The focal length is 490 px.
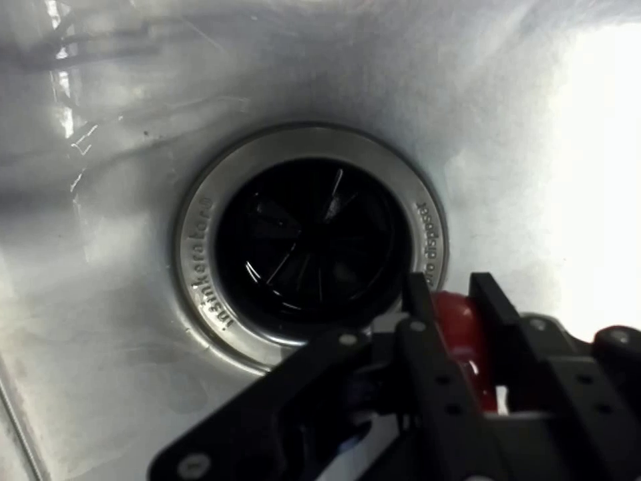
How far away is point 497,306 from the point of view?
0.453 ft

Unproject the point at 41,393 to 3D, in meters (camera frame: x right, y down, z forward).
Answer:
(-0.123, 0.068, 0.229)

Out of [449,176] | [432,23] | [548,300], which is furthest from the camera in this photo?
[548,300]

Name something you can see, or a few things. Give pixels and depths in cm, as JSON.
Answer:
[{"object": "drain", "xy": [315, 234], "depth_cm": 23.0}]

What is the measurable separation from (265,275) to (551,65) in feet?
0.500

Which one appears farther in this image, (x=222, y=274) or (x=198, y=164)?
(x=222, y=274)

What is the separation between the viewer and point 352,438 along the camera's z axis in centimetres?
12.0

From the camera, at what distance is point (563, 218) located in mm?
207

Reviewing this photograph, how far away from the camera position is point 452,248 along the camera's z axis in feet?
0.696

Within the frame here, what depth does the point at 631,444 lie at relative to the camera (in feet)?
0.240

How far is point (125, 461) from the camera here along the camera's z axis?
0.805 ft

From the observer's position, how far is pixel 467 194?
0.203 m

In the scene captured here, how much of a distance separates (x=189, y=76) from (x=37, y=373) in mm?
146

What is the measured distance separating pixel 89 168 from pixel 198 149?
42 millimetres

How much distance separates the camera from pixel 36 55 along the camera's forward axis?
181 millimetres

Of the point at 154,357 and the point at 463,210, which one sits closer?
the point at 463,210

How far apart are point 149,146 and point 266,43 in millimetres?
59

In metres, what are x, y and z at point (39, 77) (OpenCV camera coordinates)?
(-0.099, -0.058, 0.184)
